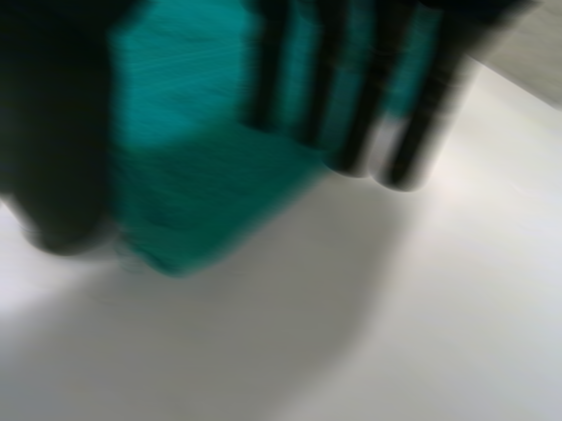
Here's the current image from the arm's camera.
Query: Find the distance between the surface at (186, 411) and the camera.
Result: approximately 3.2 in
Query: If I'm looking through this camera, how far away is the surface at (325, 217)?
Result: approximately 5.6 in
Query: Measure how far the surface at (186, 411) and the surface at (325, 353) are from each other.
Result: approximately 1.6 in
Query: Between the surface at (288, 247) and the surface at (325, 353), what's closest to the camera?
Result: the surface at (325, 353)
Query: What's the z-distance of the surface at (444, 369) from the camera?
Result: approximately 4.6 in
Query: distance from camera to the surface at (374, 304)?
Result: approximately 4.9 in
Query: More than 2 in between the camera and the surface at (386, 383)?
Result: yes
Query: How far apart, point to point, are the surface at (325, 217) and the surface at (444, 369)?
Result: approximately 2.5 in
